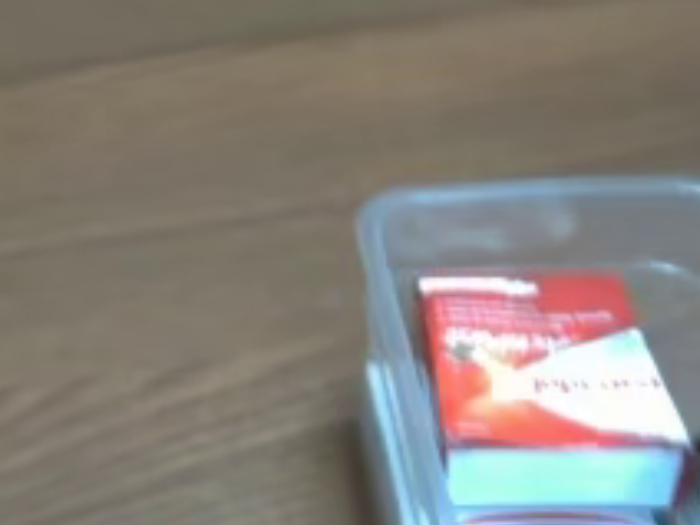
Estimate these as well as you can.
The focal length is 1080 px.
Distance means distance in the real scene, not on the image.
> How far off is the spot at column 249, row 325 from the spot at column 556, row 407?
My estimate is 16.3 cm.
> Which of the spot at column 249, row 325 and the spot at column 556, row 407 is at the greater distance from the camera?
That would be the spot at column 249, row 325.
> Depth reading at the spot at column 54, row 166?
54.4 cm from the camera.
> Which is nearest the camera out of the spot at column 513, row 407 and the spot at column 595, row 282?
the spot at column 513, row 407
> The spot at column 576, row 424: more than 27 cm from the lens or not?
Yes.
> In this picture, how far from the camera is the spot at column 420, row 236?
38.7 cm from the camera.
